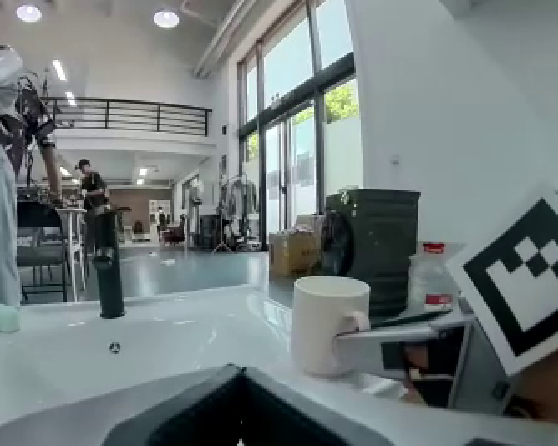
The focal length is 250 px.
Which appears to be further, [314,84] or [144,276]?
[314,84]

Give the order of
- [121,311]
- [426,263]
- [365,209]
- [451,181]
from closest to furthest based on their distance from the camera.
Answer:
[121,311], [426,263], [365,209], [451,181]

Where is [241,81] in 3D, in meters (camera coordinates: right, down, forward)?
(-0.767, -3.236, 5.357)

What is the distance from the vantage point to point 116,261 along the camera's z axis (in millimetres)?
349

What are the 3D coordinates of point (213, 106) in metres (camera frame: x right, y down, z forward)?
(-1.561, -2.942, 5.901)

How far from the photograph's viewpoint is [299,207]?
151.00 inches

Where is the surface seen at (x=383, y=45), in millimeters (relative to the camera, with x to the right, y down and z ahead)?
(1062, -1739, 2216)

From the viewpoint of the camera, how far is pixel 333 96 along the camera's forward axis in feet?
10.76

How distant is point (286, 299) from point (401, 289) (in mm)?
840

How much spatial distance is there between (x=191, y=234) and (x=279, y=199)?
240.6cm

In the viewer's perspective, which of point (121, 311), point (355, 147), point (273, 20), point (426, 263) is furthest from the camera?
point (273, 20)

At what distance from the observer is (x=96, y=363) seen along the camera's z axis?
22.3cm

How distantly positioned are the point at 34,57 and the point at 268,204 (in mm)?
6083

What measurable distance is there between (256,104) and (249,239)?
2.71 metres

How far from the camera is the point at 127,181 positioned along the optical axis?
18.291ft

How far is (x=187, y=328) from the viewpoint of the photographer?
338mm

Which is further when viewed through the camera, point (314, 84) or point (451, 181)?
point (314, 84)

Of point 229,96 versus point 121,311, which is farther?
point 229,96

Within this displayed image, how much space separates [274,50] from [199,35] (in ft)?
7.30

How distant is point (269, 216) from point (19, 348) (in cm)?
431.4

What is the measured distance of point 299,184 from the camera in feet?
12.55

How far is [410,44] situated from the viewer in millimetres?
1991

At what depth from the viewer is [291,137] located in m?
4.00
